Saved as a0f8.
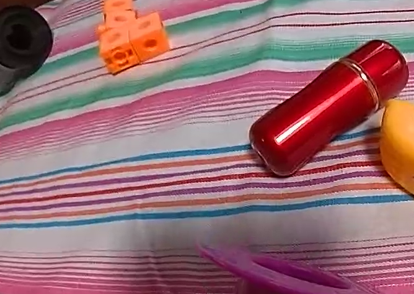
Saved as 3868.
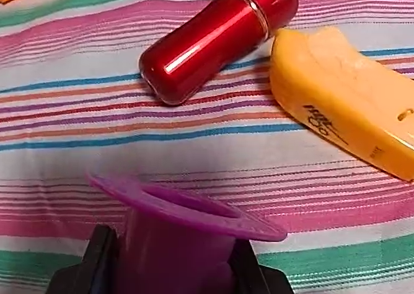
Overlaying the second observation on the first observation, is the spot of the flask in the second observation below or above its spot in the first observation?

above

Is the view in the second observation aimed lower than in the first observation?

yes

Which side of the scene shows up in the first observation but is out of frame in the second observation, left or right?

left

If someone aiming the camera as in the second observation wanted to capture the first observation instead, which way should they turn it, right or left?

left

